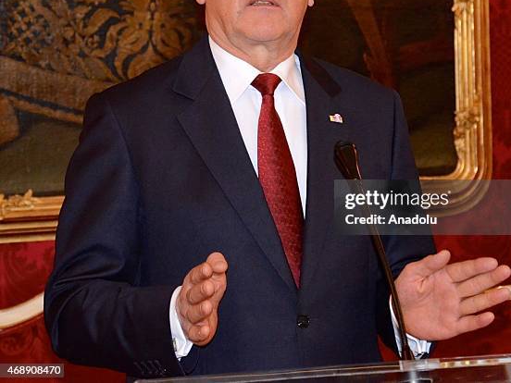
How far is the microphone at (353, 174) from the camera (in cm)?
327.3
